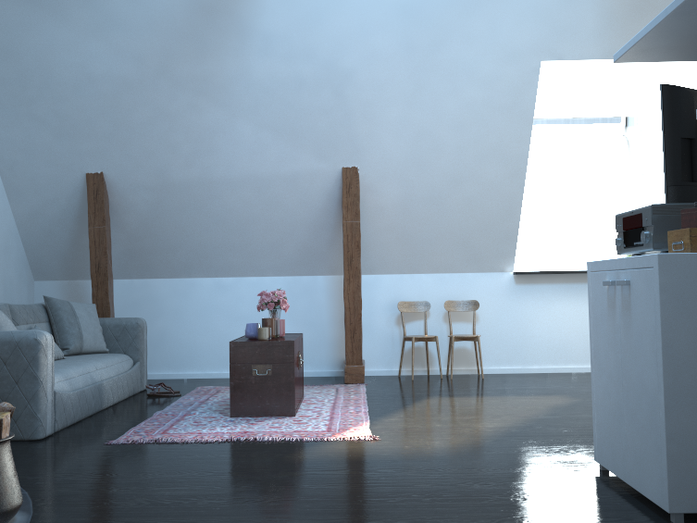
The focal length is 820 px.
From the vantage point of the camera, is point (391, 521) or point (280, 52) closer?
point (391, 521)

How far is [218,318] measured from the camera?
25.6 ft

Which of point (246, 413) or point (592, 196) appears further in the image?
point (592, 196)

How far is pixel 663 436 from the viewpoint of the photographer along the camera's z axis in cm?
286

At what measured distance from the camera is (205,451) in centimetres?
423

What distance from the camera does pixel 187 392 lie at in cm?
675

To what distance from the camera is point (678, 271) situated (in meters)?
2.86

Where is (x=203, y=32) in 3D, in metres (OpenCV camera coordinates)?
(-1.12, -1.77, 6.28)

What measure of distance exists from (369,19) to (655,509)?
14.2ft

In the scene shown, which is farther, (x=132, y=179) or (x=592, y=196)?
(x=592, y=196)

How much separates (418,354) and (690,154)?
4332mm

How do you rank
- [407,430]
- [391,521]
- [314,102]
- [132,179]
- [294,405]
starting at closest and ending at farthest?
[391,521] < [407,430] < [294,405] < [314,102] < [132,179]

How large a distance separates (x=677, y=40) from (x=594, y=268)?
1016mm

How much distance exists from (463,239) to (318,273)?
54.9 inches

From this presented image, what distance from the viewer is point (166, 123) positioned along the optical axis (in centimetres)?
677

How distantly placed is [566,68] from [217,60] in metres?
2.83

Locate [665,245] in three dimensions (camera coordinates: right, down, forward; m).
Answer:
(1.25, -0.06, 3.26)

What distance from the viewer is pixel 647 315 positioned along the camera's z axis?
2.98 meters

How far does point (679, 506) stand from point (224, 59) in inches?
190

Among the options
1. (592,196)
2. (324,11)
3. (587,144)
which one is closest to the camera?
(324,11)

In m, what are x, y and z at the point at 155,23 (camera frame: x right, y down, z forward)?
(-1.48, -1.83, 6.23)

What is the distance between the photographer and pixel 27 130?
22.3 ft

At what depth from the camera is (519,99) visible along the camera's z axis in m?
6.66
